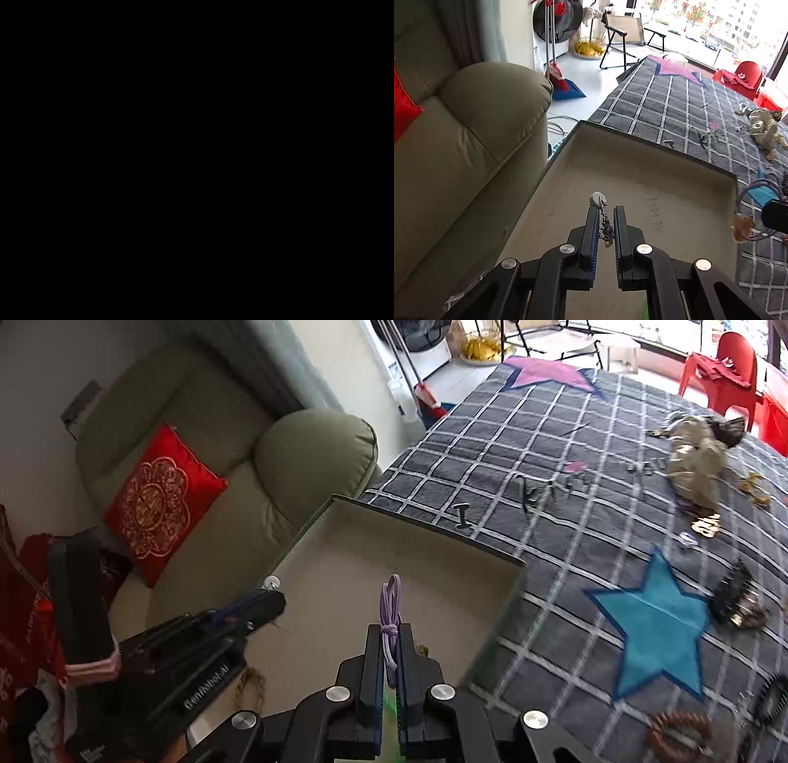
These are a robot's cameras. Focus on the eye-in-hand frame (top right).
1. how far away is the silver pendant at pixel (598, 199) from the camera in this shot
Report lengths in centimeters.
about 13.5 cm
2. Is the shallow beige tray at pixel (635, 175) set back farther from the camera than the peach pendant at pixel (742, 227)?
yes
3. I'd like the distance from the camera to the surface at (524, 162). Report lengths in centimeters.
about 50.2 cm
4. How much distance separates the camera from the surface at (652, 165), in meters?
about 0.217 m
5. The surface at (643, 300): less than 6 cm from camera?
no
